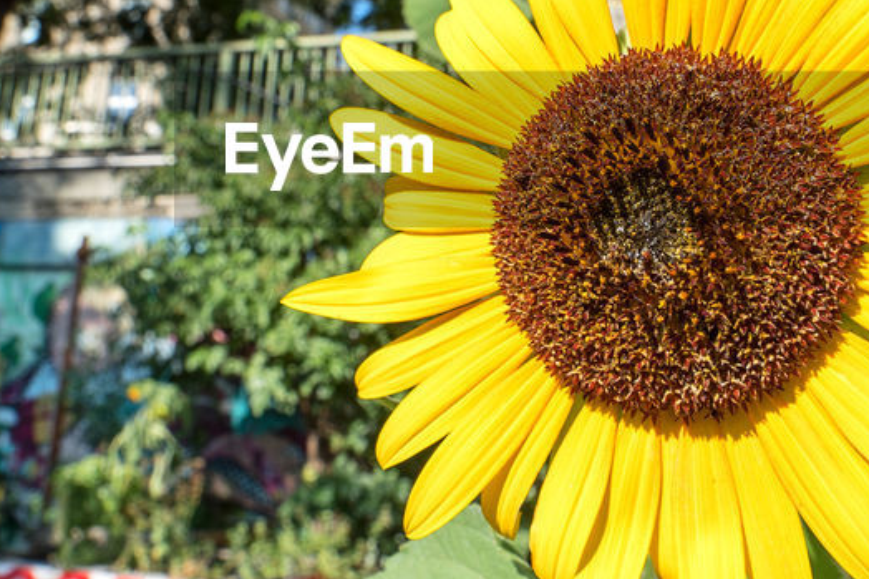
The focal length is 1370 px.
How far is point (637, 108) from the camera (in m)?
0.33
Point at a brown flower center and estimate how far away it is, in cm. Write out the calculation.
Location: (675, 233)
Endpoints: (561, 88), (790, 380)
Size in pixels = √((790 - 561)² + (380 - 88)²) = 371 px
True size ≈ 8.9 cm
Distance from the camera = focal length × true size / size in pixels = 1370 × 8.9 / 371 = 32.9 cm
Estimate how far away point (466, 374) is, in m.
0.34
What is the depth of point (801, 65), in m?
0.33
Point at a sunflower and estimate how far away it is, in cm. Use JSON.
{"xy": [727, 244], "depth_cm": 32.1}
